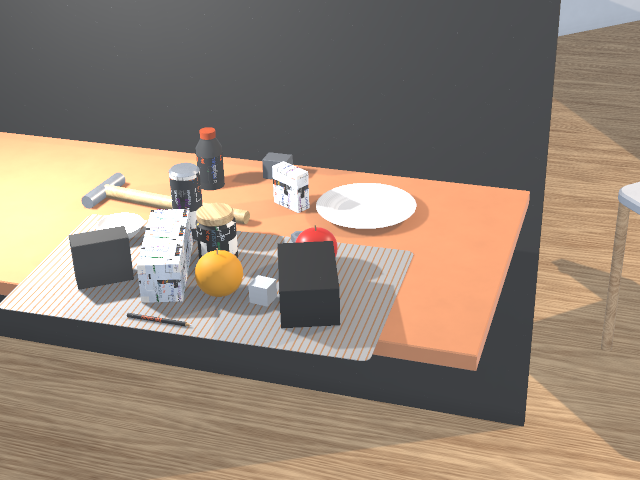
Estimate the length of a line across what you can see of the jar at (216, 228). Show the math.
Physical size ≈ 7.6 cm
Edge pixels: (216, 203), (217, 247)
Size in the image = sqrt((217 - 216)^2 + (247 - 203)^2) = 44 px
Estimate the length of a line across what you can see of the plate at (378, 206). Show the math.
Physical size ≈ 18.2 cm
Edge pixels: (316, 206), (415, 206)
Size in the image = 415 - 316 = 99 px
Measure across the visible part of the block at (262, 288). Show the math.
Physical size ≈ 4.4 cm
Edge pixels: (259, 304), (265, 277)
Size in the image = sqrt((265 - 259)^2 + (304 - 277)^2) = 28 px
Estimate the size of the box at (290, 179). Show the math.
Physical size ≈ 8.4 cm
Edge pixels: (290, 164), (290, 209)
Size in the image = 209 - 164 = 45 px
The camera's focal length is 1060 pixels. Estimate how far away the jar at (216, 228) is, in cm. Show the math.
Distance from the camera = focal length * physical size / size in the image = 1060 * 7.6 / 44 = 183.1 cm
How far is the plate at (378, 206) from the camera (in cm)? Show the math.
Distance from the camera = focal length * physical size / size in the image = 1060 * 18.2 / 99 = 194.9 cm
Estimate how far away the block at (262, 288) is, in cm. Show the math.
Distance from the camera = focal length * physical size / size in the image = 1060 * 4.4 / 28 = 166.6 cm
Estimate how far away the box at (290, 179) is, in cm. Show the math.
Distance from the camera = focal length * physical size / size in the image = 1060 * 8.4 / 45 = 197.9 cm
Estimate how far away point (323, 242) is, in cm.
172.0
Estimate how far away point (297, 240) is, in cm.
176.0
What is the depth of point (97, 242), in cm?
171.1
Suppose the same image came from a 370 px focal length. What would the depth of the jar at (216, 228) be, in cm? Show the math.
Distance from the camera = focal length * physical size / size in the image = 370 * 7.6 / 44 = 63.9 cm
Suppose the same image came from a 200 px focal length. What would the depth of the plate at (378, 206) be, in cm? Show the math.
Distance from the camera = focal length * physical size / size in the image = 200 * 18.2 / 99 = 36.8 cm
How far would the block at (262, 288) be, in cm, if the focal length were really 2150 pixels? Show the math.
Distance from the camera = focal length * physical size / size in the image = 2150 * 4.4 / 28 = 337.9 cm
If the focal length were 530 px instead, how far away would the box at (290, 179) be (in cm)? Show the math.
Distance from the camera = focal length * physical size / size in the image = 530 * 8.4 / 45 = 98.9 cm
